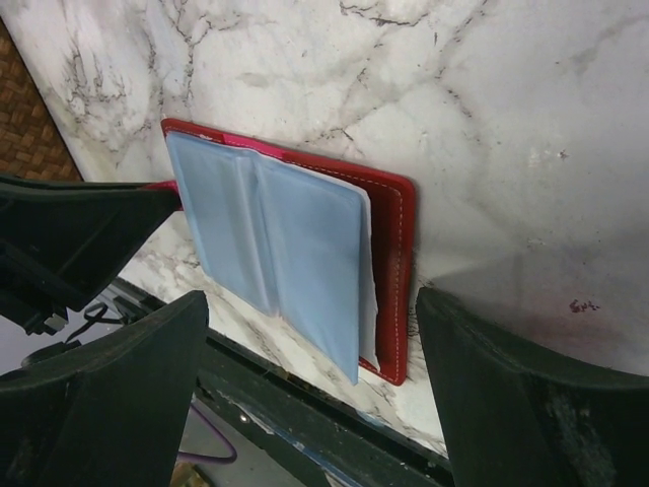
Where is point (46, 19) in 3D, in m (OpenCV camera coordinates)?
(-0.195, -0.157, 0.273)

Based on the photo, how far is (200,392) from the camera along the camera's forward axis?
45.7 cm

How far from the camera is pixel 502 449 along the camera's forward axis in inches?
3.13

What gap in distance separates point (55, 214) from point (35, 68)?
21.5 centimetres

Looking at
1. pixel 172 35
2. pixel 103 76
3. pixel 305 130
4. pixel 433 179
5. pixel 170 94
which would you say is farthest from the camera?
pixel 103 76

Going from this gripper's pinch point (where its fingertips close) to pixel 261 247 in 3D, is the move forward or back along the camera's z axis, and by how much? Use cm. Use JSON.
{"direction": "forward", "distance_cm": 4.8}

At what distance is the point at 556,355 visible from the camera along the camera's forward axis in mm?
84

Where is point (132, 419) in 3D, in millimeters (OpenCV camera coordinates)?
(-45, 40, 92)

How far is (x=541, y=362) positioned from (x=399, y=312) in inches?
3.22

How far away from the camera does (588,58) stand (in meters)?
0.085

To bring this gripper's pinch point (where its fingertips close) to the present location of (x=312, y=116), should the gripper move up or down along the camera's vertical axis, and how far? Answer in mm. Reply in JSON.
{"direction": "up", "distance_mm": 68}

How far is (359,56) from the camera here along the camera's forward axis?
0.122m

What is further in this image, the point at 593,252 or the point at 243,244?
the point at 243,244

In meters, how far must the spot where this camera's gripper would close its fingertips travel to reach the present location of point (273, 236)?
0.046

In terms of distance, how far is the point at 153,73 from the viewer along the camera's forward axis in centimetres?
21.0

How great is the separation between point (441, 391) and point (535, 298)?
0.040 m

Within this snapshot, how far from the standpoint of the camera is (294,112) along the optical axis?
0.152m

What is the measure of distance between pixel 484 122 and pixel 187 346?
11.1 cm

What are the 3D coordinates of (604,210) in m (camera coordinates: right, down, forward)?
(0.068, -0.009, 0.096)

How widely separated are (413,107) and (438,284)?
0.205 ft

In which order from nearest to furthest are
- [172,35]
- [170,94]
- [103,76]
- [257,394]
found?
[172,35], [170,94], [103,76], [257,394]

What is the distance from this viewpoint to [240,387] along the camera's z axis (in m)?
0.363

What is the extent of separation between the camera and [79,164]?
0.380m

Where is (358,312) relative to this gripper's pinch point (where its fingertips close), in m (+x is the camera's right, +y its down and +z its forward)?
(0.019, 0.007, 0.010)

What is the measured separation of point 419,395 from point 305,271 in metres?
0.077

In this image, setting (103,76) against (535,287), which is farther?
(103,76)
